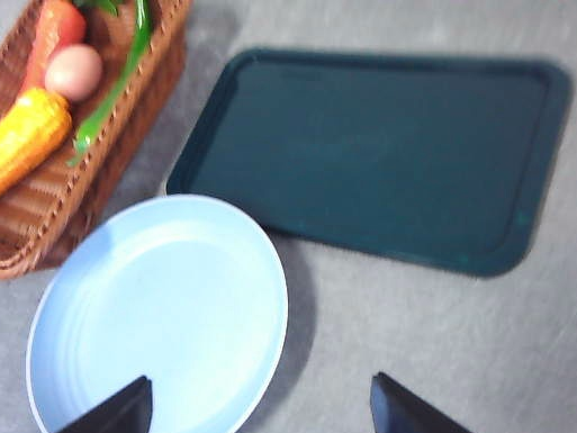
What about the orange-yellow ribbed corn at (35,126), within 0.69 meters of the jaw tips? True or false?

True.

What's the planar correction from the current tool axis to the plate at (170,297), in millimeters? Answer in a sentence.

To center the plate at (170,297) on the tool axis, the gripper moves 67 millimeters to the left and 84 millimeters down.

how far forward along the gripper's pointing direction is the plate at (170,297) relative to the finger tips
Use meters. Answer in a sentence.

The forward offset of the plate at (170,297) from the gripper's fingertips along the gripper's axis is 0.238 meters.

